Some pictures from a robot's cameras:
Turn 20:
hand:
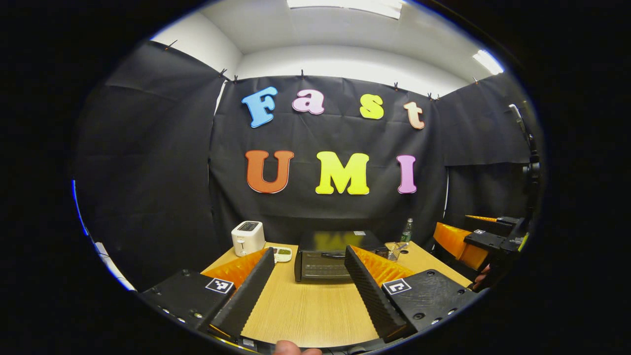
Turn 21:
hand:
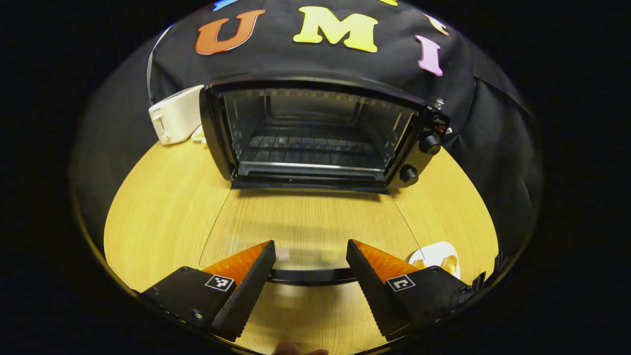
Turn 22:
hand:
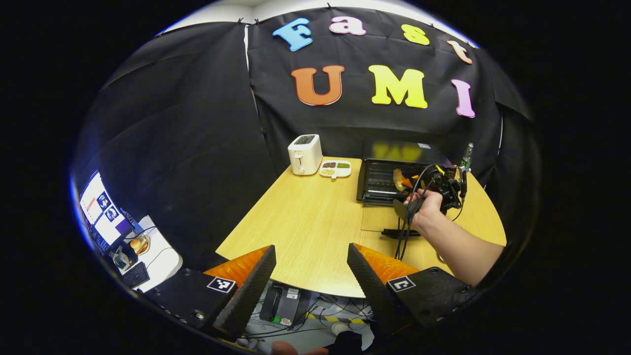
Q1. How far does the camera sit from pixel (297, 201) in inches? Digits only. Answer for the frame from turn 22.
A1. 21.9

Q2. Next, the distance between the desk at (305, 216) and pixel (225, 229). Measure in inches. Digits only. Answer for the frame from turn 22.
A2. 22.2

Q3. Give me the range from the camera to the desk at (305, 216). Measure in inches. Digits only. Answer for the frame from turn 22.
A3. 19.1

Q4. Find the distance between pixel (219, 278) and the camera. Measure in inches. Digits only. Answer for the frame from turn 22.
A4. 2.6

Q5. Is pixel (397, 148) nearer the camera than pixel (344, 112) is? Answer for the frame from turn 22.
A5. yes

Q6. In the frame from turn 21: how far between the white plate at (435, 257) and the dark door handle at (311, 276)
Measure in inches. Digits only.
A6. 7.5

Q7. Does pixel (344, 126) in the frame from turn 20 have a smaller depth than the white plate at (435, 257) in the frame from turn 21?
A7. no

